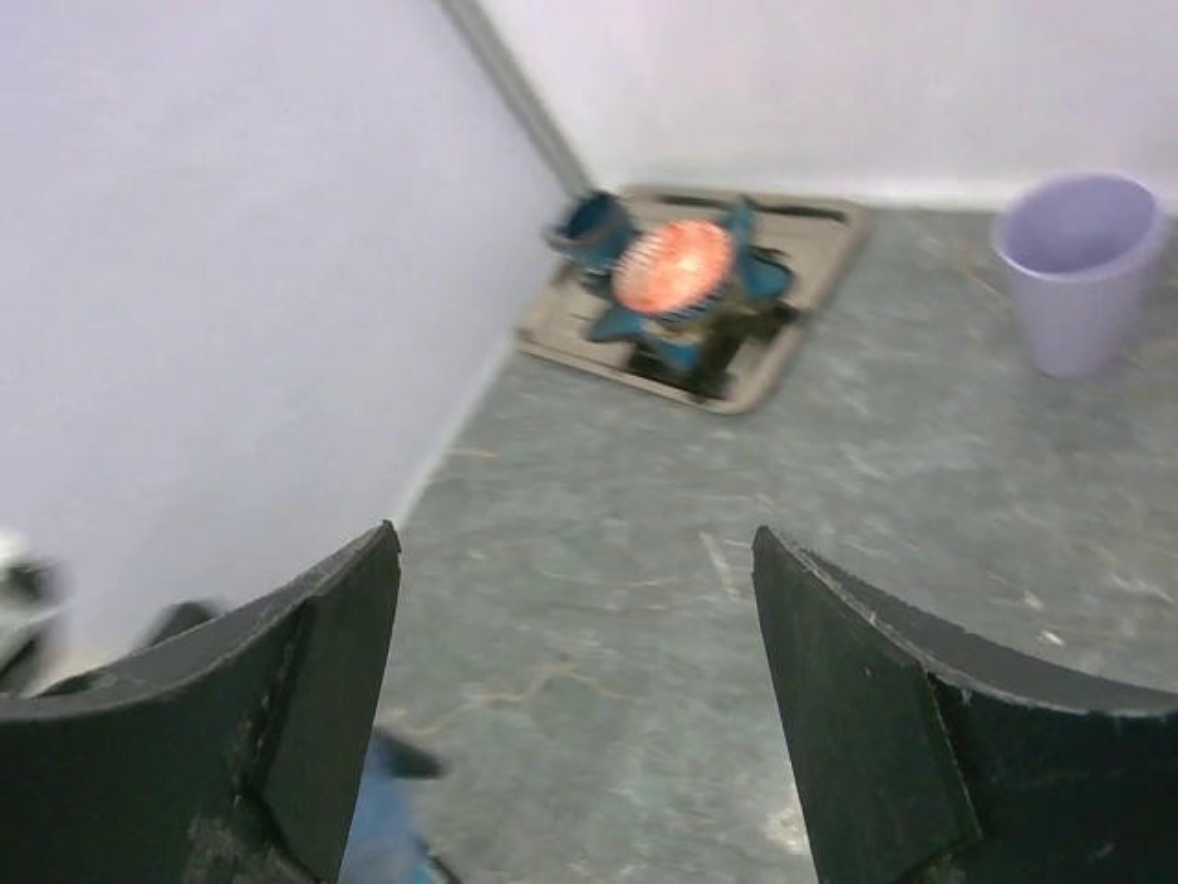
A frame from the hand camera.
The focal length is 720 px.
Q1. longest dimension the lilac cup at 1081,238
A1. 0.126 m.

